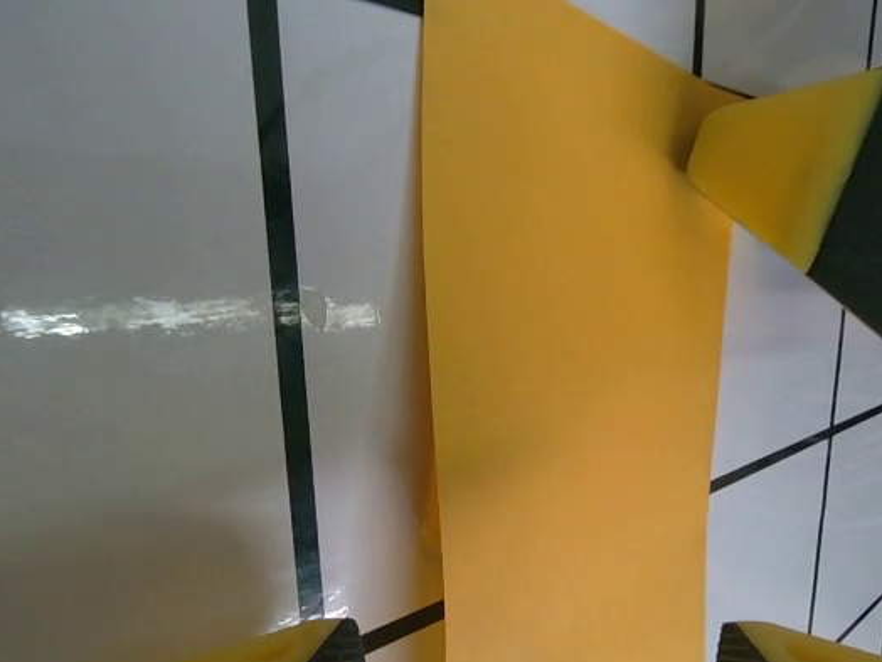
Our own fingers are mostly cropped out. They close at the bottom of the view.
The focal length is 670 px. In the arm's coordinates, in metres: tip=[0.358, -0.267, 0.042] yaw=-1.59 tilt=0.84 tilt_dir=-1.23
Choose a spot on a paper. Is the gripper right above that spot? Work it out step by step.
Paper: pixel (576, 256)
Spot straight below the gripper: (407, 581)
Offset right in the image ≈ 0.040 m
Offset up in the image ≈ 0.056 m
Image right, in the arm's axes = (cos(yaw), sin(yaw)) = (cos(-1.59), sin(-1.59)) = (-0.019, -1.000)
Image up, in the arm's axes = (-sin(yaw), cos(yaw)) = (1.000, -0.019)
Move = offset right × image right + offset up × image up = 0.040 × (-0.019, -1.000) + 0.056 × (1.000, -0.019) = (0.055, -0.041) m
Goal = tip + move = (0.358, -0.267) + (0.055, -0.041) = (0.413, -0.308) m
Distance to move = √(0.055² + (-0.041)²) = 0.069 m
Lined up (within 0.02 m)? 0.069 ≥ 0.02, so no
